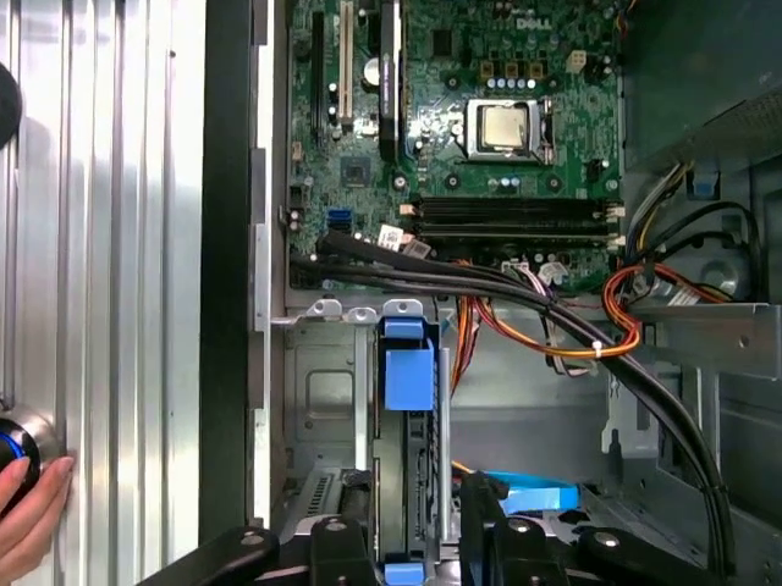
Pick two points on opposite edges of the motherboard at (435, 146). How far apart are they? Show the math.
True span ~ 24.3 cm
Endpoints: (290, 146), (618, 146)
Span in the image = 618 - 290 = 328 px
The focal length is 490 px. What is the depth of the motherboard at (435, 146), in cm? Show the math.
Distance = focal length * true span / span in the image = 490 * 24.3 / 328 = 36.3 cm
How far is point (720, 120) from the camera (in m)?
0.268
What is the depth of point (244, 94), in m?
0.194
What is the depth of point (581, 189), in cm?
35.6
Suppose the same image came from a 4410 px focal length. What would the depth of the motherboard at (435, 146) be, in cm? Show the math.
Distance = focal length * true span / span in the image = 4410 * 24.3 / 328 = 326.7 cm
